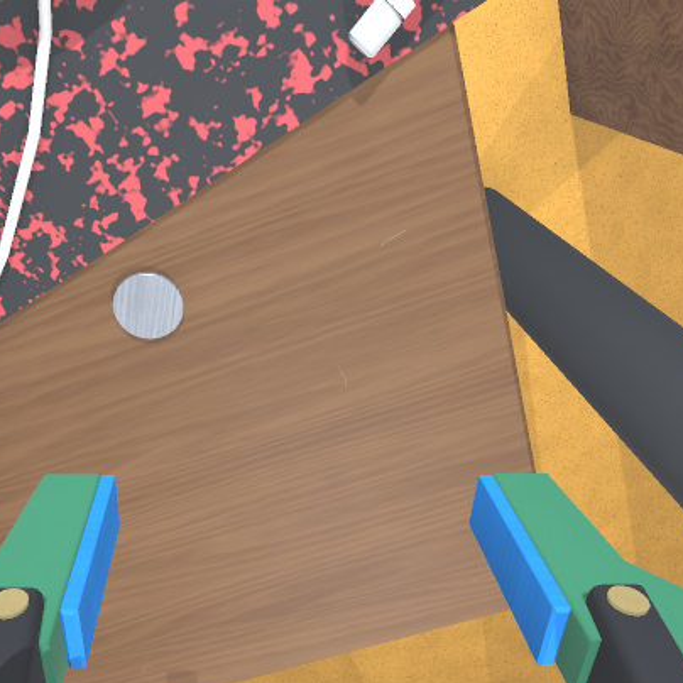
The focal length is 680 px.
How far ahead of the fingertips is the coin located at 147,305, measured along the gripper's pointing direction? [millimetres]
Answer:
116 millimetres more.
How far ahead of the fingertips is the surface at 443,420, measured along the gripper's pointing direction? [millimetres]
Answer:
123 millimetres more.
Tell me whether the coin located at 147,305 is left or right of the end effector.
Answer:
Pretty sure it's left.
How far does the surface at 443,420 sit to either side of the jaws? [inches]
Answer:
2.6 inches right or so.
